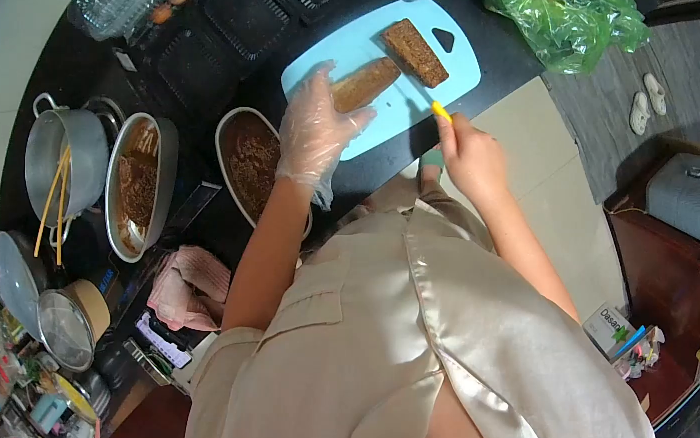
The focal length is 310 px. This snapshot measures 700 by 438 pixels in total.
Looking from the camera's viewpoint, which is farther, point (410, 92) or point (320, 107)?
point (410, 92)

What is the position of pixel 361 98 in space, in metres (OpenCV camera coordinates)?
(0.012, -0.167, 0.402)

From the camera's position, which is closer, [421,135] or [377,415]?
[377,415]

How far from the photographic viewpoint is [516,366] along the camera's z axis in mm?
166

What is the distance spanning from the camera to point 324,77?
0.37 m

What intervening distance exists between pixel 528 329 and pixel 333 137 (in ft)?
0.95

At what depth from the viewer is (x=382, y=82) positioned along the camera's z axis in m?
0.40

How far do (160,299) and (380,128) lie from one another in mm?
490

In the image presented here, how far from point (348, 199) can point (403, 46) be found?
25.1cm

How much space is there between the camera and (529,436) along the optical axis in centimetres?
12.7

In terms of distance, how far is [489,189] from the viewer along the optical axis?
1.111ft

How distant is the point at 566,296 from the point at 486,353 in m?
0.24

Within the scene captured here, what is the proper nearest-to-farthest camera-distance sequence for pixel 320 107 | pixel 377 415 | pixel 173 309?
pixel 377 415 → pixel 320 107 → pixel 173 309

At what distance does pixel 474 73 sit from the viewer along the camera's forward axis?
41.7cm

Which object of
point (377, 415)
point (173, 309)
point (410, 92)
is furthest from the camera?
point (173, 309)

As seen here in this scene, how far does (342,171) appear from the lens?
18.94 inches

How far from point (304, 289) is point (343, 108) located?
0.873ft

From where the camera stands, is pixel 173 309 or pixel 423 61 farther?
pixel 173 309

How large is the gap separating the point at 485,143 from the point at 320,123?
0.20m

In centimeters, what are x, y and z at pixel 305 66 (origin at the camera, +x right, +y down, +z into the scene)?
(-7.3, -23.8, 43.3)

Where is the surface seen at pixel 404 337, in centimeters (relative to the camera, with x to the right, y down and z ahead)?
(3.6, 8.0, 19.5)

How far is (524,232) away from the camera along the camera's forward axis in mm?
340

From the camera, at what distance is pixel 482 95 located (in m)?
0.43
